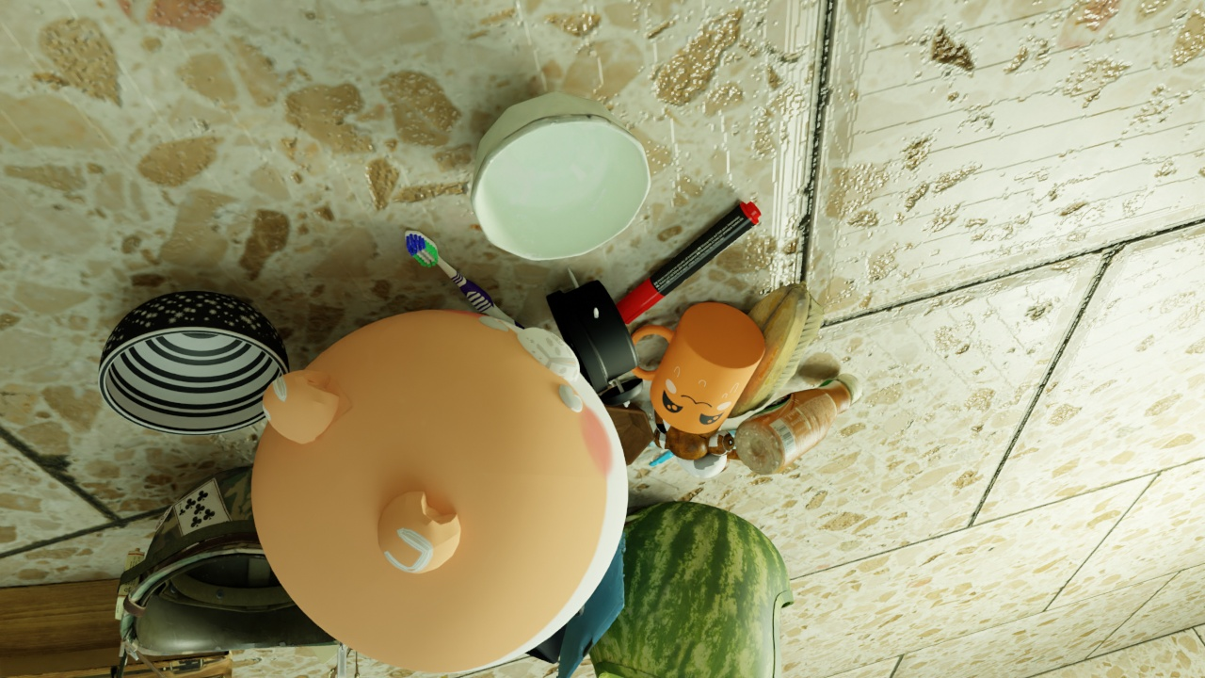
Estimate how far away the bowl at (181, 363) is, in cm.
61.4
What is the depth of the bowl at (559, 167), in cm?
56.8
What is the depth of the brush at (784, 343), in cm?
80.2
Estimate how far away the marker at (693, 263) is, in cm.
70.8
